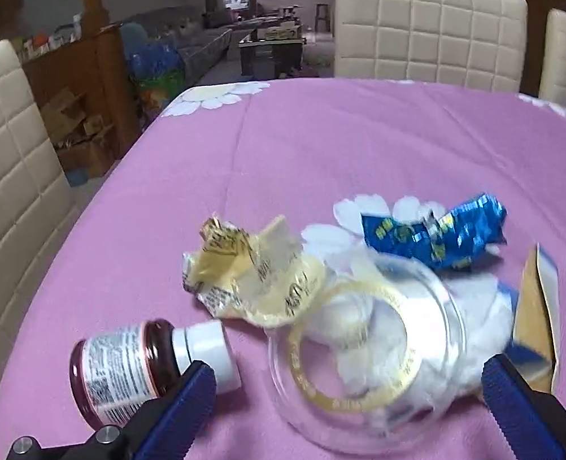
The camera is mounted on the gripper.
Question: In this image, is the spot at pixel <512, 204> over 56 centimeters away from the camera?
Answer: No.

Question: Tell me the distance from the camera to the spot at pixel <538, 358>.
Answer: It's roughly 10.6 centimeters from the lens.

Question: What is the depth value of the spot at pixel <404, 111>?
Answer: Maybe 37.7 centimeters.

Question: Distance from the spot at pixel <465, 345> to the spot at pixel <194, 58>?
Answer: approx 342.7 centimeters

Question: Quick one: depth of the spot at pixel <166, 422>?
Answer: Around 7.8 centimeters.

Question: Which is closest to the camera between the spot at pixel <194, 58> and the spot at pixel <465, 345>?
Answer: The spot at pixel <465, 345> is the nearer one.

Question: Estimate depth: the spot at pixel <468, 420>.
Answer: Around 11.8 centimeters.

